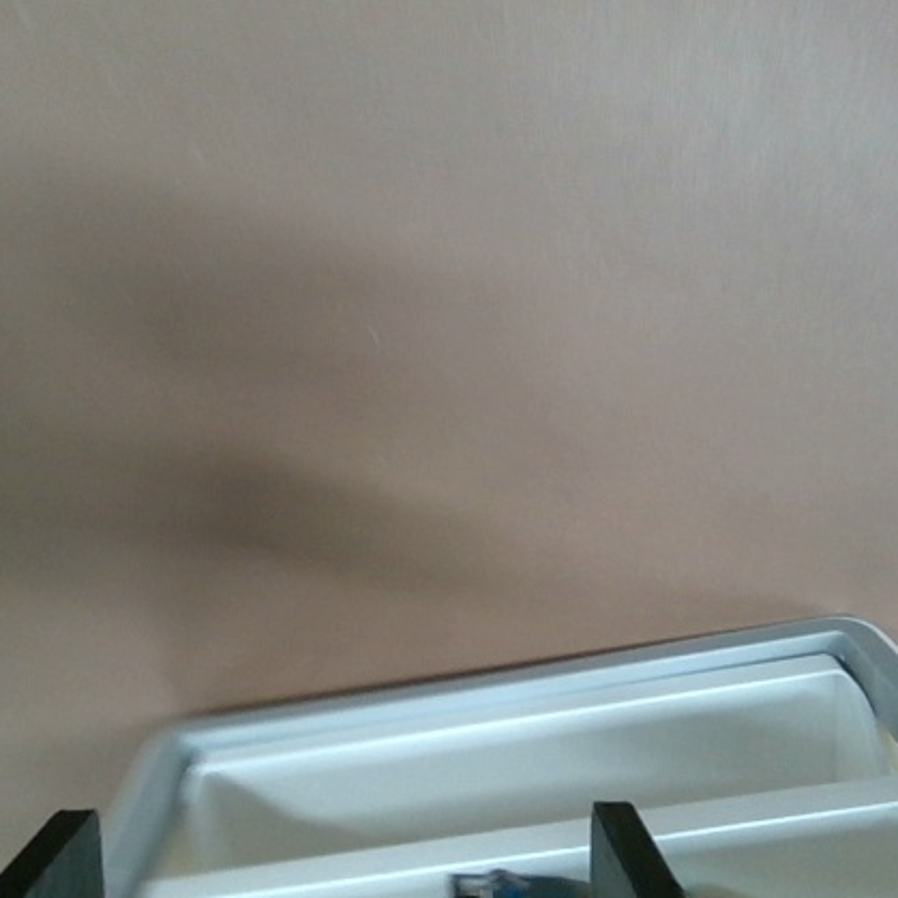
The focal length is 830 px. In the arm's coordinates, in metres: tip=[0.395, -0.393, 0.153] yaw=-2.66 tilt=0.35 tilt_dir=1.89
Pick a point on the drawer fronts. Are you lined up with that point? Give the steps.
Drawer fronts: pixel (569, 738)
Going straight down, the gripper lands at: (398, 498)
Offset right in the image ≈ 0.064 m
Offset up in the image ≈ -0.089 m
Image right, in the arm's axes = (cos(yaw), sin(yaw)) = (cos(-2.66), sin(-2.66)) = (-0.886, -0.463)
Image up, in the arm's axes = (-sin(yaw), cos(yaw)) = (0.463, -0.886)
Move = offset right × image right + offset up × image up = 0.064 × (-0.886, -0.463) + (-0.089) × (0.463, -0.886) = (-0.098, 0.049) m
Goal = tip + move = (0.395, -0.393) + (-0.098, 0.049) = (0.297, -0.344) m
Distance to move = √((-0.098)² + 0.049²) = 0.110 m
Lined up (within 0.02 m)? 0.110 ≥ 0.02, so no
